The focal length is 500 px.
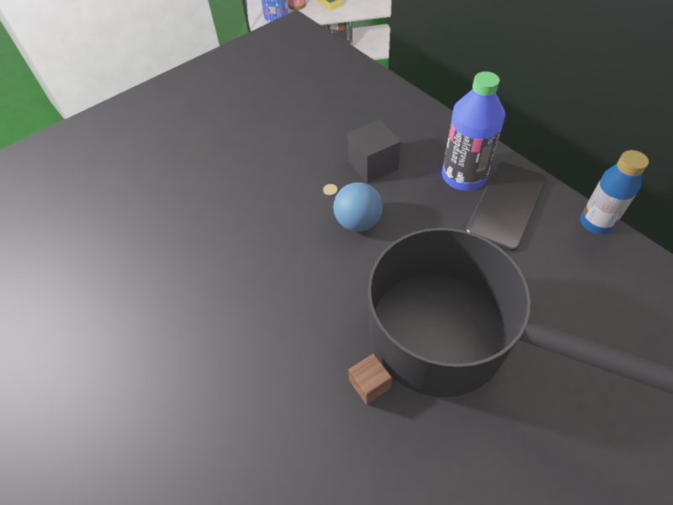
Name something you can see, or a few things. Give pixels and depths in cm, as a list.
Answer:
- bottle [614, 193]: 62.6 cm
- cube [370, 378]: 54.9 cm
- phone [506, 205]: 71.3 cm

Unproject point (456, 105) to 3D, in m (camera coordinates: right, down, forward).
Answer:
(0.159, -0.195, 0.669)

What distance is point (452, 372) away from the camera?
0.50m

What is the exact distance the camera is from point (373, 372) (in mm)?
552

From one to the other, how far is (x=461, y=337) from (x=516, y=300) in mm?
83

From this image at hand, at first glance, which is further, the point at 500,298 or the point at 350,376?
the point at 500,298

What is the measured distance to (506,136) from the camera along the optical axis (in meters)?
1.17

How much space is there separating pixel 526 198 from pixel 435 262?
0.19 metres

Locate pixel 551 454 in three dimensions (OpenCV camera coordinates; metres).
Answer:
(0.225, 0.211, 0.529)

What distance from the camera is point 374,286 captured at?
23.03 inches

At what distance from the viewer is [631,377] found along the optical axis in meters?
0.47

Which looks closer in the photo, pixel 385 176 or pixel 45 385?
pixel 45 385

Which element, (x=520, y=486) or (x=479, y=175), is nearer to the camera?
(x=520, y=486)

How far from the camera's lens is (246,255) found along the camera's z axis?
692 mm

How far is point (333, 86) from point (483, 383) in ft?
1.90

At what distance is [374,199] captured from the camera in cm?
66.5

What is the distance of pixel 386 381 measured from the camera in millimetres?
548

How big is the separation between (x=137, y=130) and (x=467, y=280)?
59.3cm
